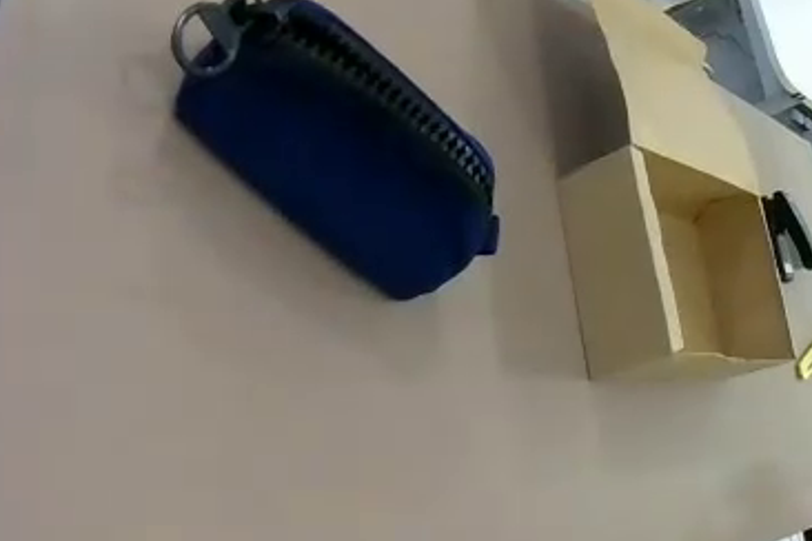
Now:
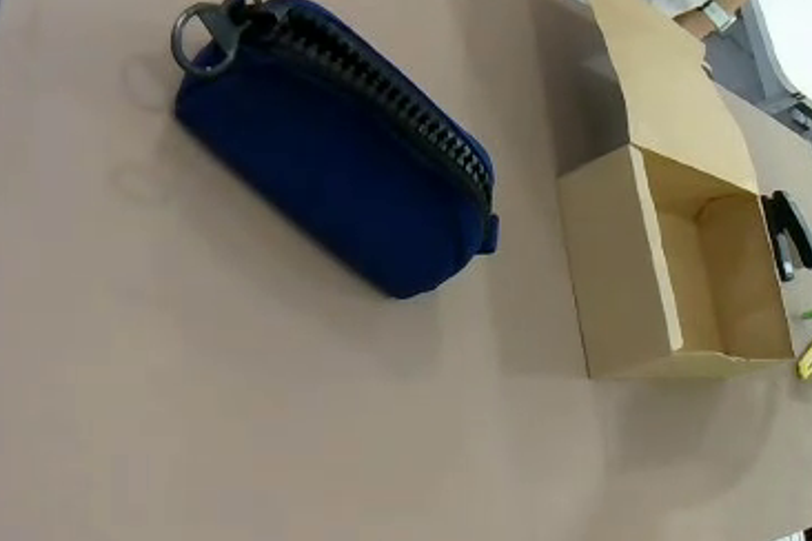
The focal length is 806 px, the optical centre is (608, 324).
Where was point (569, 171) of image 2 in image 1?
[570, 172]
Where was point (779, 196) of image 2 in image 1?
[779, 196]
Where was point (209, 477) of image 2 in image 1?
[210, 479]
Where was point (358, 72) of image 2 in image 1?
[359, 72]
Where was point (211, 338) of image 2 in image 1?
[212, 338]
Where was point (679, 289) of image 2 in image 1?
[680, 290]
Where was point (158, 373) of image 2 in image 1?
[159, 374]
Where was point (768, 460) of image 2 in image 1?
[768, 461]
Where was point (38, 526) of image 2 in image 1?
[39, 528]
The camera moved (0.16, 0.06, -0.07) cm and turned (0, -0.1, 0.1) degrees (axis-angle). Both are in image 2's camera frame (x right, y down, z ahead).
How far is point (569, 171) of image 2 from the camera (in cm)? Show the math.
Same point in image 1: (570, 172)
Lens distortion: small
With the camera's turn undone = (570, 172) rotated by (0, 0.1, -0.1) degrees = (571, 172)
Shift in x = 571 − 569 = 2 px, too small to triangulate
Estimated depth ≈ 72.8 cm
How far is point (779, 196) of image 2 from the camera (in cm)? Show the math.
Same point in image 1: (779, 196)
Lens distortion: small
With the camera's turn undone = (779, 196) rotated by (0, 0.1, -0.1) degrees = (780, 196)
Shift in x = 780 − 779 = 1 px, too small to triangulate
Estimated depth ≈ 105.6 cm
